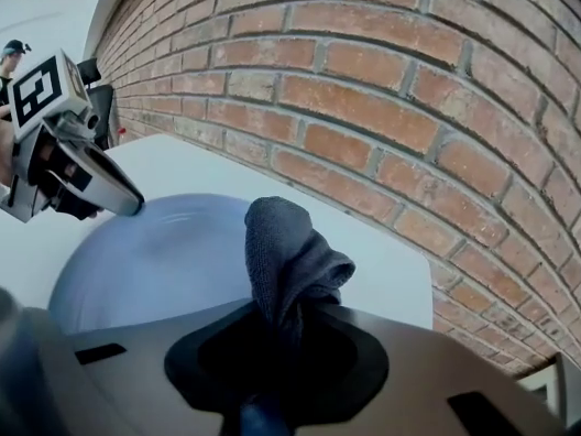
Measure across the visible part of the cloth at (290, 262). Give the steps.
Physical span ≈ 5.5 cm
Opposite edges: (253, 296), (321, 235)
Span in pixels = √((321 - 253)² + (296 - 235)²) = 91 px
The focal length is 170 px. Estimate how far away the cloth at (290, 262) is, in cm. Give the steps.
Depth = focal length × physical span / span in pixels = 170 × 5.5 / 91 = 10.3 cm
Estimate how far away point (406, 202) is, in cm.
21.0
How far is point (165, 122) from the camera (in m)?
0.447
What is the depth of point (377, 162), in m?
0.210
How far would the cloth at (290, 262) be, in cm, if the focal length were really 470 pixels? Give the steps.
Depth = focal length × physical span / span in pixels = 470 × 5.5 / 91 = 28.4 cm
